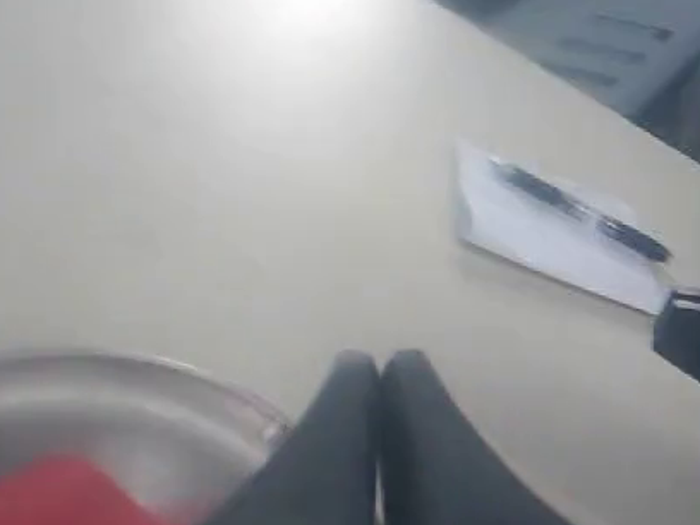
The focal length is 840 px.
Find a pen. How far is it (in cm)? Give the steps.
Position in the image: (541, 189)
Edge pixels: (494, 166), (668, 257)
Apparent span = sqrt((668 - 494)**2 + (257 - 166)**2) = 196 px
Real span ~ 13.7 cm
Distance from the camera = focal length * real span / apparent span = 840 * 13.7 / 196 = 58.7 cm
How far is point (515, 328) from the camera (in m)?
0.49
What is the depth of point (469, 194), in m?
0.55
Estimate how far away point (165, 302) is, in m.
0.40
